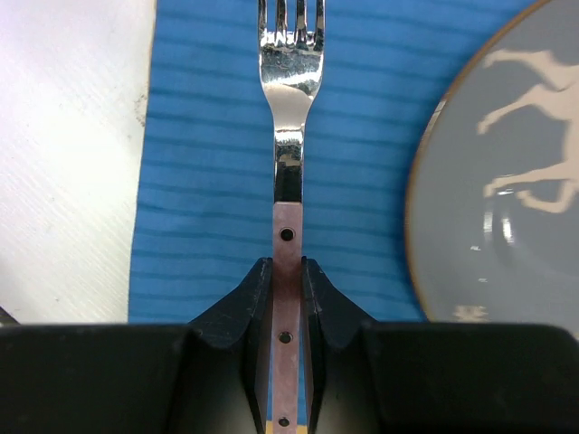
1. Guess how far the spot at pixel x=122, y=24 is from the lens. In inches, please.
Approximately 6.6in
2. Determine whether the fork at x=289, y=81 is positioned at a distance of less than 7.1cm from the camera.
Nope
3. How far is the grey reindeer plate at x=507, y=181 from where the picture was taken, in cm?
Approximately 17.6cm
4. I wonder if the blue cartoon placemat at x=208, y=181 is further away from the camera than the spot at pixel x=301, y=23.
Yep
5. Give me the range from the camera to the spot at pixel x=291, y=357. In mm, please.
Approximately 142mm
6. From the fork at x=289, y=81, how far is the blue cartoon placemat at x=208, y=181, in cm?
Approximately 7.3cm
